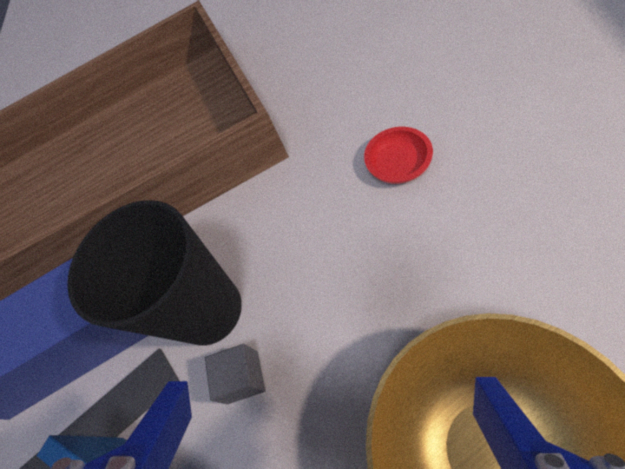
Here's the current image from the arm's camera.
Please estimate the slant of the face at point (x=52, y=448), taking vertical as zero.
90 degrees

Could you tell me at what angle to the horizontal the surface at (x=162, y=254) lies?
83 degrees

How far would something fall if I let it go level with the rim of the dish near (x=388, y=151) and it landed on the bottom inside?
0.4 in

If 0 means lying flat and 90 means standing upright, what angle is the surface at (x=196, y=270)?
83 degrees

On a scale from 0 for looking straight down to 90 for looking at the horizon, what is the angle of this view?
30 degrees

